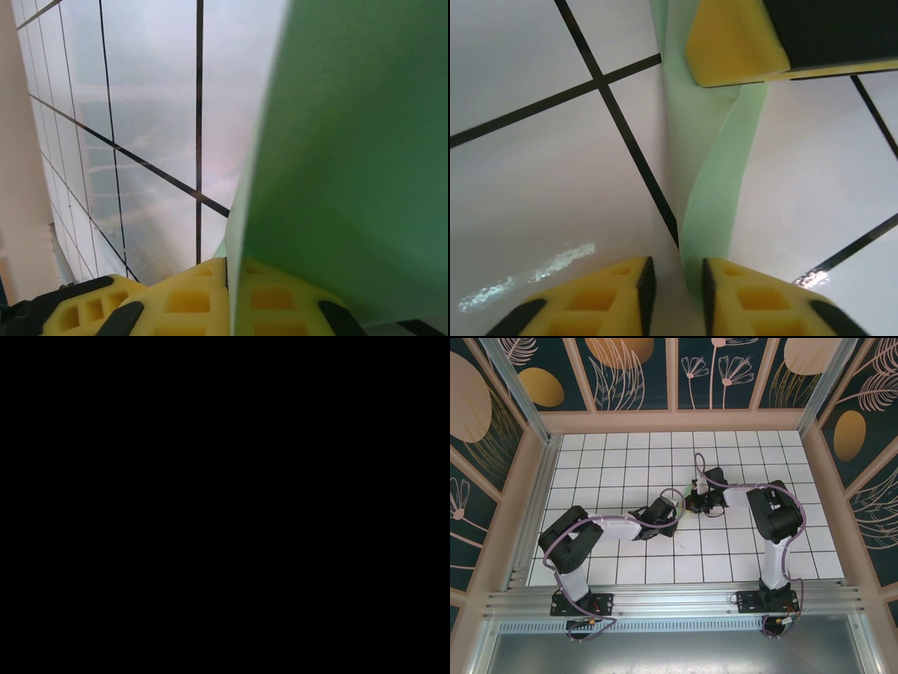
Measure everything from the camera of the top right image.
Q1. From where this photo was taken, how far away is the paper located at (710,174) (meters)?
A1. Roughly 0.104 meters from the viewpoint.

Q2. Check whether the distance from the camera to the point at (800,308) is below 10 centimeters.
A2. yes

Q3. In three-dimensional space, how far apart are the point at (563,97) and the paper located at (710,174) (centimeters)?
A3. 6.0 centimeters

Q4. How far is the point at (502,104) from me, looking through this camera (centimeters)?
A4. Somewhere near 9.6 centimeters.

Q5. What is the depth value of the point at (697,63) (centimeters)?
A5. Looks like 9.5 centimeters.

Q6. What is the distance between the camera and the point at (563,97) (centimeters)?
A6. Looks like 9.9 centimeters.

